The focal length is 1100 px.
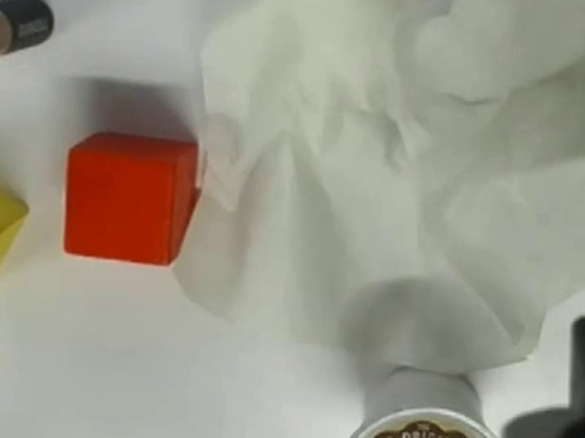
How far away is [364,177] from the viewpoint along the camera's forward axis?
0.304 meters

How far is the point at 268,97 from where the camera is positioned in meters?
0.297

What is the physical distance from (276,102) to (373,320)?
72 mm

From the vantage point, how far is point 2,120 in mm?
324

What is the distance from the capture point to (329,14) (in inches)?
10.98

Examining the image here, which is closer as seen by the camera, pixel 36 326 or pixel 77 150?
pixel 77 150

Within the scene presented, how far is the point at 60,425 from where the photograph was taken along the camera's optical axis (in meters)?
0.349

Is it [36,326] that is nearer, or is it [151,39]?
[151,39]

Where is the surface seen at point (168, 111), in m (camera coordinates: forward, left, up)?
(0.317, 0.034, 0.030)

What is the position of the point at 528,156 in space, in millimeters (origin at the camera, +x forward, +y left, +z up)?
(283, -62, 17)

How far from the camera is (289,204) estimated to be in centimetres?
31.0

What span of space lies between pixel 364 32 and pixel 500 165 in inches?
1.91

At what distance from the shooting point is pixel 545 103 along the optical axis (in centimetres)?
27.7

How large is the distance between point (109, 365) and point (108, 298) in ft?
0.070

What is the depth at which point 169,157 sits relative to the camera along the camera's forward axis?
0.985ft

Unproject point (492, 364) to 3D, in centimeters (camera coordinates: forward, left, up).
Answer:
(32.7, -6.1, -4.4)

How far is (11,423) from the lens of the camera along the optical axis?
0.351m

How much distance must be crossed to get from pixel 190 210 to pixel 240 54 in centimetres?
5.1

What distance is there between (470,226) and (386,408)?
6.1 centimetres

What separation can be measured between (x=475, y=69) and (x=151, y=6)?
3.85 inches
